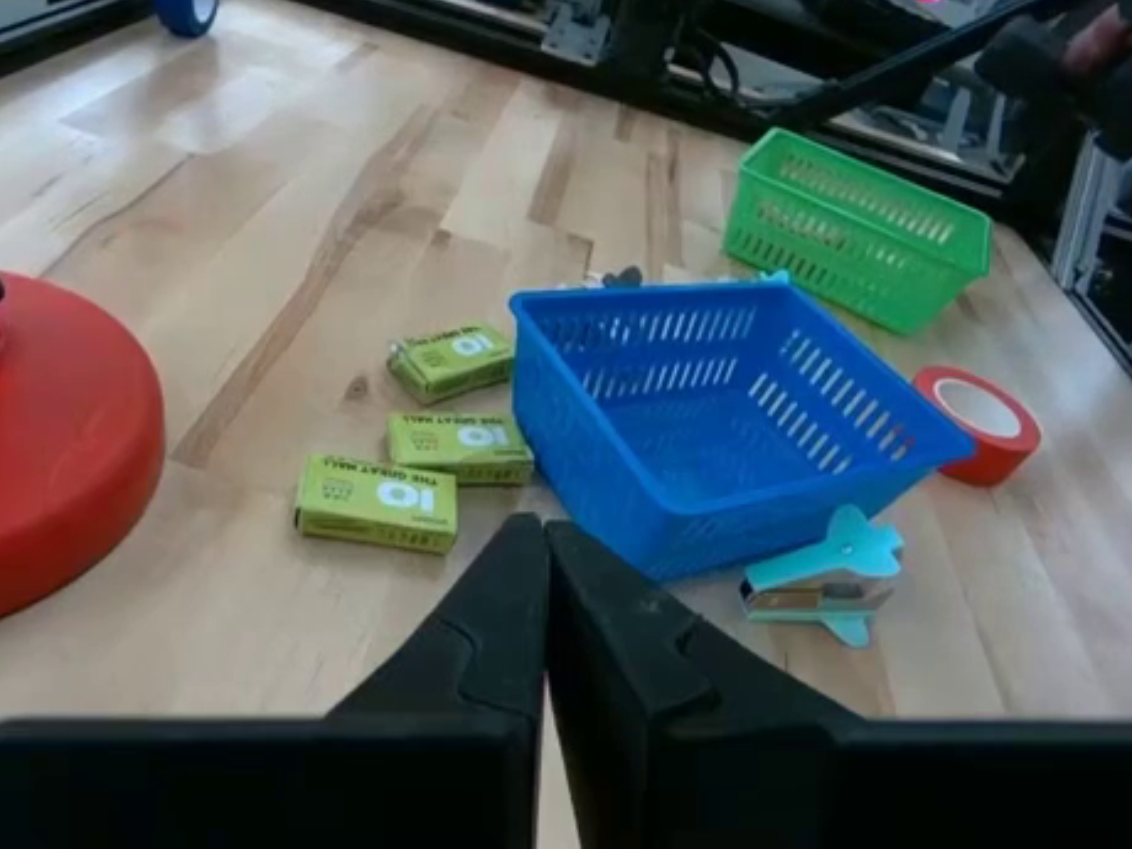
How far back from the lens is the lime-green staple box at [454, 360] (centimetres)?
36.8 cm.
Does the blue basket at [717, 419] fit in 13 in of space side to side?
Yes.
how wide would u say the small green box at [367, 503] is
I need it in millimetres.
30 mm.
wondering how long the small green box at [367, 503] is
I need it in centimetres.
6.0 cm.
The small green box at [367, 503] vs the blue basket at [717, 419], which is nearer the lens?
The small green box.
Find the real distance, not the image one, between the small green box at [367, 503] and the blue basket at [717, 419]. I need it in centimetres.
19.5 cm.
